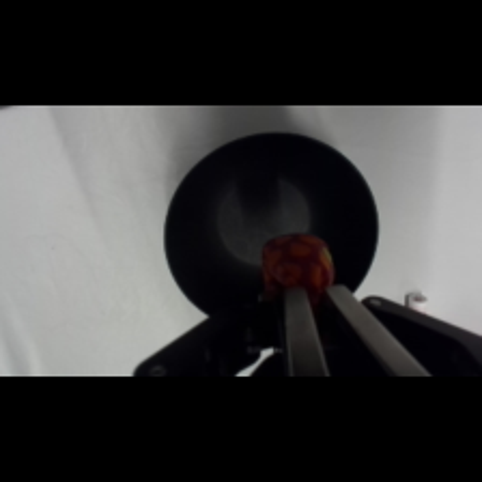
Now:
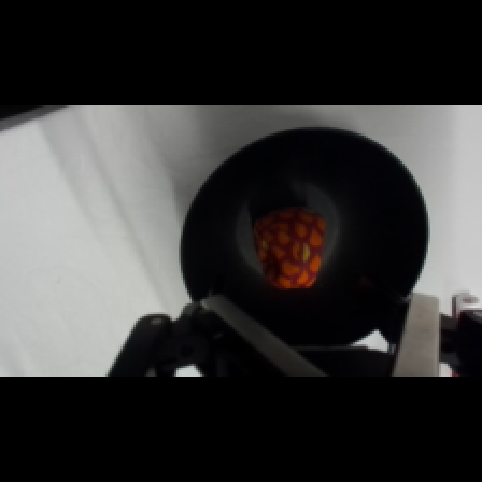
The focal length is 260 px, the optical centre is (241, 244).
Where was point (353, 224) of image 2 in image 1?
[322, 222]
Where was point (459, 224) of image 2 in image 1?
[415, 231]
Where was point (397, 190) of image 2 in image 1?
[355, 194]
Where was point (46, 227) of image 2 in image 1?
[45, 197]
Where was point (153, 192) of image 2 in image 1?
[147, 175]
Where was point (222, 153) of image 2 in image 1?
[211, 147]
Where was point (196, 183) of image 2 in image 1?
[186, 171]
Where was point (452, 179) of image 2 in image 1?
[412, 190]
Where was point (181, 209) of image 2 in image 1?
[171, 193]
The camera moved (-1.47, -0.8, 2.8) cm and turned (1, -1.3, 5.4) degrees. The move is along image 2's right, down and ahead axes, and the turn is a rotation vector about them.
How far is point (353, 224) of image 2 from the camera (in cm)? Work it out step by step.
Same point in image 1: (322, 222)
Lens distortion: small
Without the rotation = (322, 222) rotated by (-1, 1.3, -5.4) degrees = (326, 219)
Parallax in x = 326 - 353 = -27 px
Pixels from centre = 326 - 241 = 85 px
Depth = (focal length * move right - pixels from centre * move ahead) / parallax = (260 * (-1.47) - 85 * 2.8) / (-27) = (-382.2 - 238) / (-27) = -620.2 / (-27) = 23.0 cm
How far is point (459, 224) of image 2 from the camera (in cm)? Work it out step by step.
Same point in image 1: (415, 231)
Lens distortion: small
Without the rotation = (415, 231) rotated by (-1, 1.3, -5.4) degrees = (422, 219)
Parallax in x = 422 - 459 = -37 px
Pixels from centre = 422 - 241 = 181 px
Depth = (focal length * move right - pixels from centre * move ahead) / parallax = (260 * (-1.47) - 181 * 2.8) / (-37) = (-382.2 - 506.8) / (-37) = -889 / (-37) = 24.0 cm
